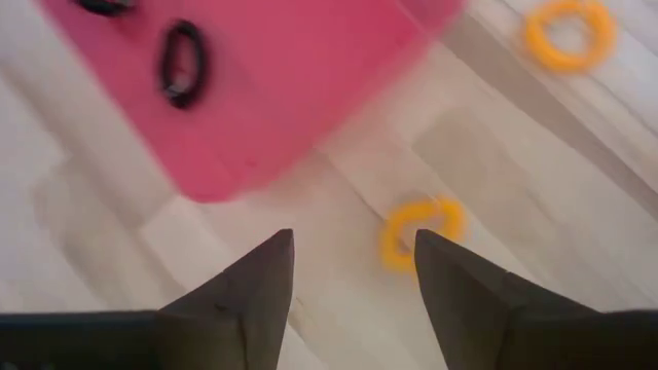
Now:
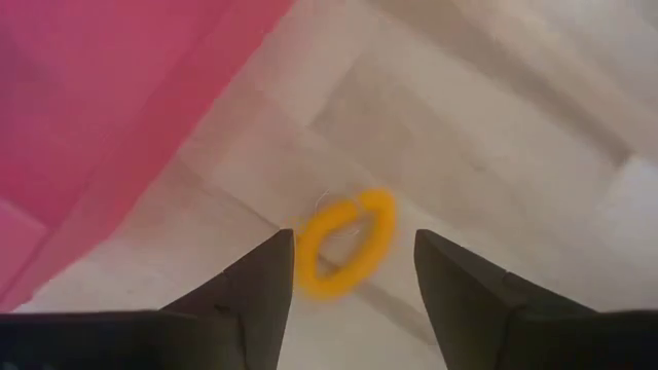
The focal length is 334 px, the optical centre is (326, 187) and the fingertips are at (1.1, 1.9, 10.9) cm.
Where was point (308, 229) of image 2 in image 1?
[392, 216]
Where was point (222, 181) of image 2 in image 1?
[344, 169]
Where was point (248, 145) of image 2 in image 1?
[366, 149]
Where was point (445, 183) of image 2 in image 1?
[505, 208]
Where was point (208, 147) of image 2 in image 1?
[340, 146]
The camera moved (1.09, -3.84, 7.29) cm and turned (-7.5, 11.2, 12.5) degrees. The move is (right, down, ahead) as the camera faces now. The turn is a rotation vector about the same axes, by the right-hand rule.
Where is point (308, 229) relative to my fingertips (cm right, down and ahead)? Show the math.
Same point in image 1: (392, 216)
Lens distortion: small
With the camera's turn undone = (392, 216) rotated by (7.5, -11.2, -12.5) degrees = (326, 165)
Shift in y = 165 − 229 = -64 px
Pixels from centre = 165 − 187 = -22 px
Depth = (focal length × move down − pixels from centre × move ahead) ÷ shift = (334 × (-3.84) − (-22) × 7.29) ÷ (-64) = (-1282.56 − (-160.38)) ÷ (-64) = -1122.18 ÷ (-64) = 17.5 cm
Right of the camera = (x − centre x) × depth ÷ focal length = (308 − 326) × 17.5 ÷ 334 = -0.9 cm
Down from the camera = (y − centre y) × depth ÷ focal length = (229 − 187) × 17.5 ÷ 334 = 2.2 cm
From the fingertips = (right, down, depth) − fingertips = (-0.9, 2.2, 17.5) − (1.1, 1.9, 10.9) = (-2.0, 0.3, 6.6) cm
Between the fingers? no
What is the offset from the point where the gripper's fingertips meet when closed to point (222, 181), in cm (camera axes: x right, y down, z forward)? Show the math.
Same point in image 1: (344, 169)
Lens distortion: small
With the camera's turn undone = (344, 169) rotated by (7.5, -11.2, -12.5) degrees = (269, 128)
Shift in y = 128 − 181 = -53 px
Pixels from centre = 128 − 187 = -59 px
Depth = (focal length × move down − pixels from centre × move ahead) ÷ shift = (334 × (-3.84) − (-59) × 7.29) ÷ (-53) = (-1282.56 − (-430.11)) ÷ (-53) = -852.45 ÷ (-53) = 16.1 cm
Right of the camera = (x − centre x) × depth ÷ focal length = (222 − 326) × 16.1 ÷ 334 = -5.0 cm
Down from the camera = (y − centre y) × depth ÷ focal length = (181 − 187) × 16.1 ÷ 334 = -0.3 cm
From the fingertips = (right, down, depth) − fingertips = (-5.0, -0.3, 16.1) − (1.1, 1.9, 10.9) = (-6.1, -2.2, 5.2) cm
Between the fingers? no
